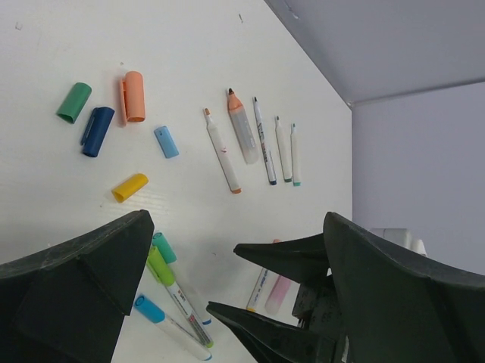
Can you see if the thin white pen barrel located at (199, 304) is left of the fingertips?
[a] No
[b] Yes
=> [b] Yes
How far forward, along the gripper's axis, is the thin white pen barrel located at (199, 304) from the tips of the jaws?
[a] 2 cm
[b] 3 cm
=> [a] 2 cm
Is the small teal plastic pen cap located at (144, 304) to the gripper's left or to its right?
[a] right
[b] left
=> [b] left
How far ahead along the tool axis is the orange marker located at (238, 115) from the TCP?
[a] 106 cm
[b] 49 cm
[c] 23 cm
=> [c] 23 cm
